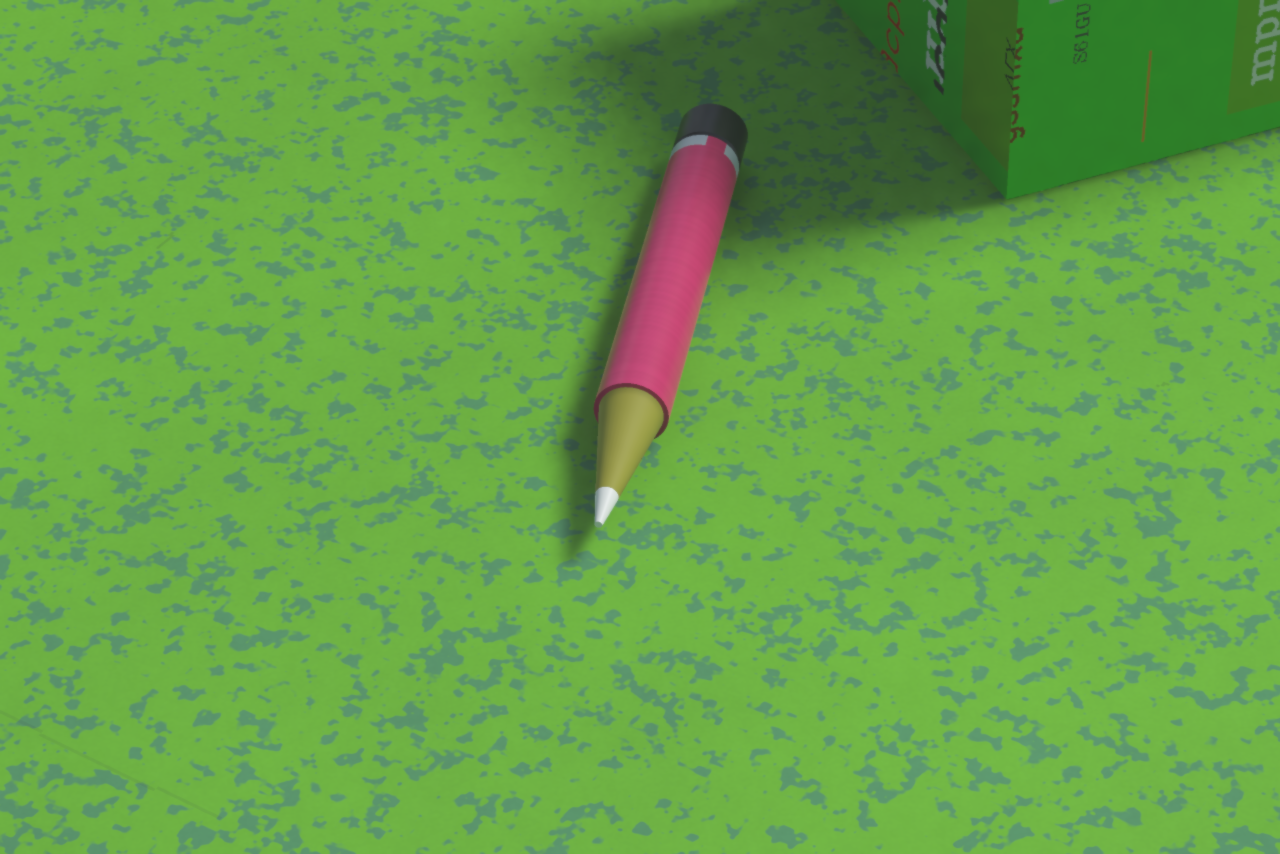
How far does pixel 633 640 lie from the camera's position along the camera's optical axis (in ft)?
1.712

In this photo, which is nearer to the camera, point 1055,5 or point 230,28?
point 1055,5

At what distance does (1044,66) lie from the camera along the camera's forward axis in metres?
0.587

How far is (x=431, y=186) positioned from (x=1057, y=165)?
102mm

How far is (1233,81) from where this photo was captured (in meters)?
0.606

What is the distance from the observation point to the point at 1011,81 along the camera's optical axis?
58.7cm

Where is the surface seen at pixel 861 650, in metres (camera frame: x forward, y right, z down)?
(0.520, 0.031, 0.031)

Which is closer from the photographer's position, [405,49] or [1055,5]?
[1055,5]

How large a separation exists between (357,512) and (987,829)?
10.9 cm

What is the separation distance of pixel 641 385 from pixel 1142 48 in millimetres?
107

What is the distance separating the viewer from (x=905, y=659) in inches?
20.40

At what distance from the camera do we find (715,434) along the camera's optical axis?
557 mm

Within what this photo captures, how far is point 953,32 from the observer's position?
0.603 meters

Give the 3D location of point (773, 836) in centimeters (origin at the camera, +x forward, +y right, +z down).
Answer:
(49.2, 1.8, 5.4)

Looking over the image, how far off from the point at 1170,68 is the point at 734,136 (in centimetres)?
7.1

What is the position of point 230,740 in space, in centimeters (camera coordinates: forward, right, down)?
(50.7, -5.6, 4.3)

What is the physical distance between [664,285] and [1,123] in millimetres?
127

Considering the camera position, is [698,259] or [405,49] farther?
[405,49]

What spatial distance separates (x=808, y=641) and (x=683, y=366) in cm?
5.8

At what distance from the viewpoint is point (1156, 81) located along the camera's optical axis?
59.9 centimetres

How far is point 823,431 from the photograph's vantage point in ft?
1.828
